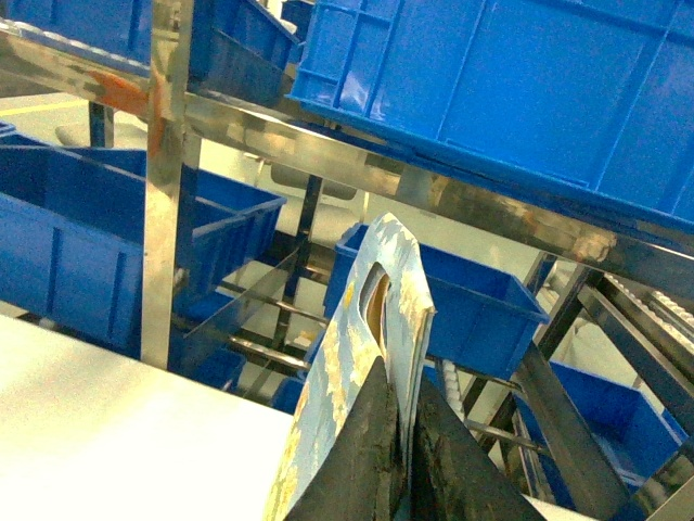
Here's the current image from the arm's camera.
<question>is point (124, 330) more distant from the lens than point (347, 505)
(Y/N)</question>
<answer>Y.</answer>
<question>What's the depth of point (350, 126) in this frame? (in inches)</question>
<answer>16.3 in.</answer>
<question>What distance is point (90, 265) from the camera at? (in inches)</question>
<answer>23.6 in.</answer>
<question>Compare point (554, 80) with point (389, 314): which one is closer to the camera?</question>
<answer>Point (389, 314).</answer>
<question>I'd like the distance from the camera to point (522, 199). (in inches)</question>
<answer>14.9 in.</answer>
